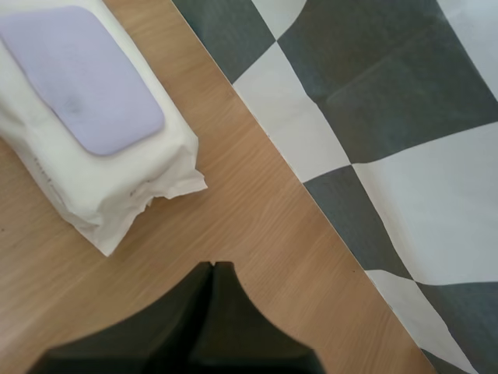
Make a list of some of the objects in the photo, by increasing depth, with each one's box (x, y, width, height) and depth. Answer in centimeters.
- white wet wipes pack: [0, 0, 206, 256]; 21.1 cm
- black white checkered sheet: [174, 0, 324, 374]; 26.1 cm

